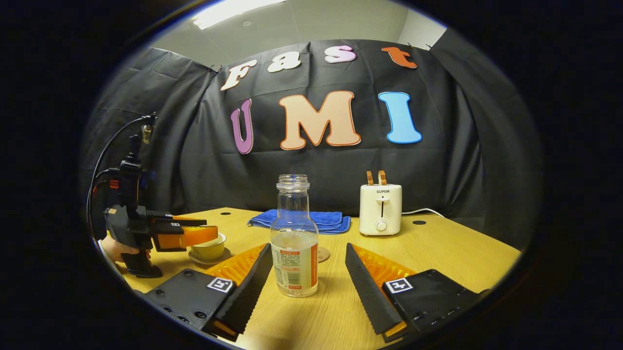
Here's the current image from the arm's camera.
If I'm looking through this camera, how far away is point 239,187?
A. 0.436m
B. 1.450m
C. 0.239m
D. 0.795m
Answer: D. 0.795m
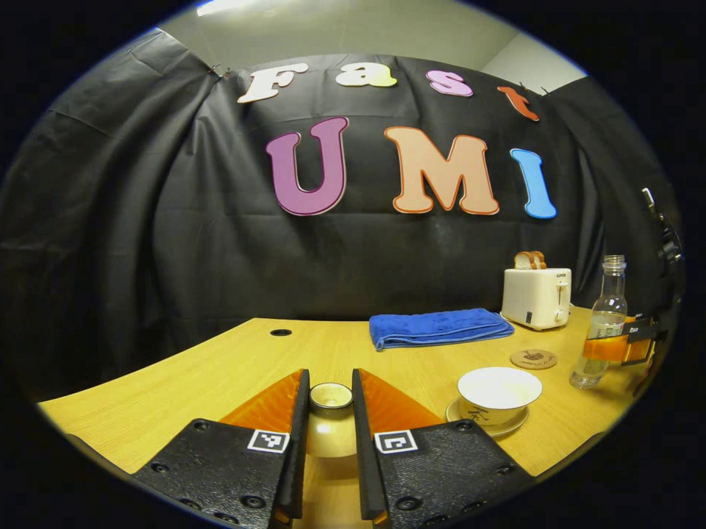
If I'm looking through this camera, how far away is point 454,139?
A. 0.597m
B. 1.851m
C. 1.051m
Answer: A. 0.597m
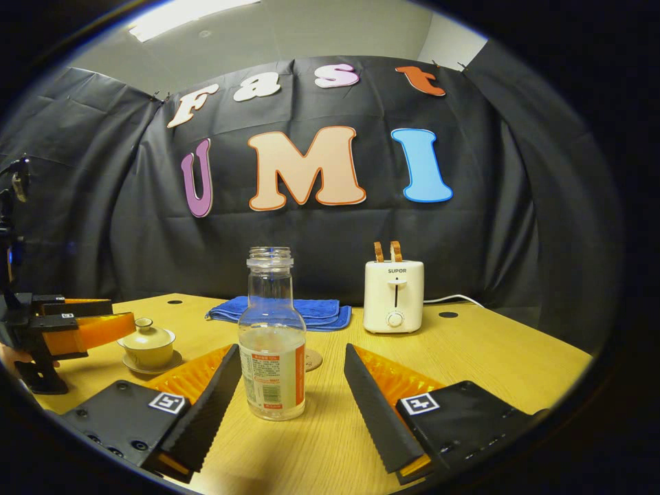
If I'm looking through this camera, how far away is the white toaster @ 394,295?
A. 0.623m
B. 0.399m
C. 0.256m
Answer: B. 0.399m
